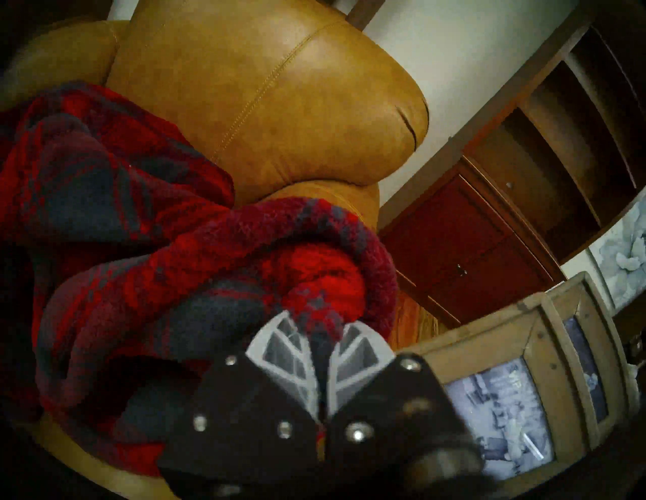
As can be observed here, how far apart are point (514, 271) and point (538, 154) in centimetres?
65.8

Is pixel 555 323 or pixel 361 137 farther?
pixel 361 137

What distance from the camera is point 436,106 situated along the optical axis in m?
1.240

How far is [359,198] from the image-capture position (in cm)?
55.4

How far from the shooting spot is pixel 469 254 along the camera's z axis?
118.3 cm

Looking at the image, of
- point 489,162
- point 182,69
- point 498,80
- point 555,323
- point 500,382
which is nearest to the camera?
point 555,323

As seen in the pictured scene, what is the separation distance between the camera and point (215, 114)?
436 mm

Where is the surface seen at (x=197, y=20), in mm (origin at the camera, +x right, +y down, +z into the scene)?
(-241, -446, 392)

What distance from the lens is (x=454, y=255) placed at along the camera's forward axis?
1.215 meters

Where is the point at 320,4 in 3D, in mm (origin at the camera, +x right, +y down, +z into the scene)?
(2, -521, 445)

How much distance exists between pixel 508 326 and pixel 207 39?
2.306 ft

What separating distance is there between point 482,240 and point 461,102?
0.741 m

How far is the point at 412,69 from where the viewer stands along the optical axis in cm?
117.4

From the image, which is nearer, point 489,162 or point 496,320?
point 496,320

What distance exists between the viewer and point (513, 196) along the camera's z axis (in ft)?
4.271

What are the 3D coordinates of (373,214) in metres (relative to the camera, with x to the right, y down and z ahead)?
(0.132, -0.077, 0.592)

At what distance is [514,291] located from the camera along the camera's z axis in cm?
118.8

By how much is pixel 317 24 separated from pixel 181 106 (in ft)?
1.016

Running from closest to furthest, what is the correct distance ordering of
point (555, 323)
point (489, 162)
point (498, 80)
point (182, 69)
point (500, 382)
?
1. point (555, 323)
2. point (500, 382)
3. point (182, 69)
4. point (498, 80)
5. point (489, 162)

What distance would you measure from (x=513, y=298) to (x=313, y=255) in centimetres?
155.9

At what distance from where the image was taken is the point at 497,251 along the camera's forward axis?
3.672ft

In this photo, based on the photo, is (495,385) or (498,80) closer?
(495,385)

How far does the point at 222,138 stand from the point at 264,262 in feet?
1.387
